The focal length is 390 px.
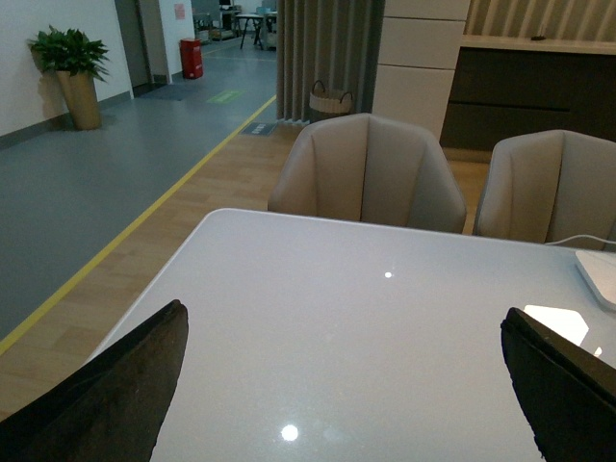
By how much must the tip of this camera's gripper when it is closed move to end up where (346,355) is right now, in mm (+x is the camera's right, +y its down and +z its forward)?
(43, 140, 419)

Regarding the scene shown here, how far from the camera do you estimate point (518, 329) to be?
91mm

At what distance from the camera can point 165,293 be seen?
2.029 feet

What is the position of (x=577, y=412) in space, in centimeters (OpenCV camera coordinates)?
(5.2, 3.4, 7.4)

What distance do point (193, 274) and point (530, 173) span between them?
72.0 centimetres

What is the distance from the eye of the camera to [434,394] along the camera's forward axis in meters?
0.474

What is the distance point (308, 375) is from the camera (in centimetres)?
49.1

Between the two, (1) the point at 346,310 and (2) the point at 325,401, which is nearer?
(2) the point at 325,401

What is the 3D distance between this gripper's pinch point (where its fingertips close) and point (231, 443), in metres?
0.383

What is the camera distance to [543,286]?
676 mm

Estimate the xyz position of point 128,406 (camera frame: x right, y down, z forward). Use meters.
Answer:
(-0.034, 0.033, 0.073)

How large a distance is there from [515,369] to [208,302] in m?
0.556

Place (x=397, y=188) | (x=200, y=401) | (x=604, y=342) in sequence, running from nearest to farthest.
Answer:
1. (x=200, y=401)
2. (x=604, y=342)
3. (x=397, y=188)

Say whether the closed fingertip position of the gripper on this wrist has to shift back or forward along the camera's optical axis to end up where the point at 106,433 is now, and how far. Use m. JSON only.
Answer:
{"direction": "back", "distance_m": 0.035}

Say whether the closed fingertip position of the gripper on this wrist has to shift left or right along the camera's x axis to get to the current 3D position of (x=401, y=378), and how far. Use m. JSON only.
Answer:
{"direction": "right", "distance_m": 0.112}

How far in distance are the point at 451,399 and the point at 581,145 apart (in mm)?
668

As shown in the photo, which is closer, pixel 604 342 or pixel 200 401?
pixel 200 401

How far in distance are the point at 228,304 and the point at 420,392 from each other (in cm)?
30.5

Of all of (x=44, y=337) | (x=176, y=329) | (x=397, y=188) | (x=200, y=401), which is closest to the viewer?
(x=176, y=329)

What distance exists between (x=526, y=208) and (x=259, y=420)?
2.352 feet

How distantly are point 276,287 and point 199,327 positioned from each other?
0.472ft

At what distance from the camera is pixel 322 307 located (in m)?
0.604

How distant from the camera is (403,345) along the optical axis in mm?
543

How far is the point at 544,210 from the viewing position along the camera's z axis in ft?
2.753

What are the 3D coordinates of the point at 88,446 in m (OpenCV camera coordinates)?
(-0.036, 0.034, 0.063)

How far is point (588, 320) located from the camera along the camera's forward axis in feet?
1.971

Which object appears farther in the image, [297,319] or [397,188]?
[397,188]
